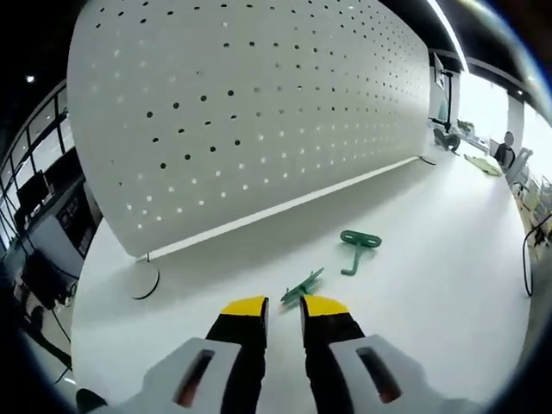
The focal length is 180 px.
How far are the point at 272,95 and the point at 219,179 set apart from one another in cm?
10.4

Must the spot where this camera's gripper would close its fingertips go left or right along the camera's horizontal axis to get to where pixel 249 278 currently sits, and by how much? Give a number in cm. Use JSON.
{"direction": "left", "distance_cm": 2.6}

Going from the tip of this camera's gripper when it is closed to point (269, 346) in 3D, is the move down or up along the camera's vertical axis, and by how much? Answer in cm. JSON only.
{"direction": "down", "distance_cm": 5.0}

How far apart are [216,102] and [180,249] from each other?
0.168 meters

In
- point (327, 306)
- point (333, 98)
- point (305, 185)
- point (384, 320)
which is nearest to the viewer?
point (327, 306)

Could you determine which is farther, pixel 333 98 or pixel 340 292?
pixel 333 98

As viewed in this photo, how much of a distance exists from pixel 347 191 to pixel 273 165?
5.27 inches

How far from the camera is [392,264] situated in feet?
0.515

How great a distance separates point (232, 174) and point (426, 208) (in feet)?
0.953

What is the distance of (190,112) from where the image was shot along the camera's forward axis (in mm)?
131

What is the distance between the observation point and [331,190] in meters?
0.279

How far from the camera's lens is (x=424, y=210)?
22.1cm

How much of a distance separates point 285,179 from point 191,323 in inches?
7.42

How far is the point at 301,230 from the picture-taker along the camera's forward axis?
0.211 meters

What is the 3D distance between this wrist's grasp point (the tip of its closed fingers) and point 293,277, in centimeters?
4.0

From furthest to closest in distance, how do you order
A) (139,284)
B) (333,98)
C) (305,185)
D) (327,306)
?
(305,185)
(333,98)
(139,284)
(327,306)

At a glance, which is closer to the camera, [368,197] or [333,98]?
[333,98]

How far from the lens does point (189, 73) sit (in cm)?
11.0

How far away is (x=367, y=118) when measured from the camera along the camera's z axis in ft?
0.781

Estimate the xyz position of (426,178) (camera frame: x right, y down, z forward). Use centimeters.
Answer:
(32.5, -7.2, 30.5)

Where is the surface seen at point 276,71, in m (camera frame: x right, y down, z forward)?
(-0.004, -0.143, 0.145)

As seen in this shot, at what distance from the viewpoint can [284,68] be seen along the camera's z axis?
0.147 meters

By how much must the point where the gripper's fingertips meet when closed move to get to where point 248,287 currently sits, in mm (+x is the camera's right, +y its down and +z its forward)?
(-26, 18, 29)

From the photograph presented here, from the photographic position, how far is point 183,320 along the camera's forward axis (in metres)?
0.123

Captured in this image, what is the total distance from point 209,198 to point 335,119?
7.30 inches

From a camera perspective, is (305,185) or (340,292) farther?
(305,185)

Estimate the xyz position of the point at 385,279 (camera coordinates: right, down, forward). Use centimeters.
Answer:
(10.1, 6.5, 14.4)
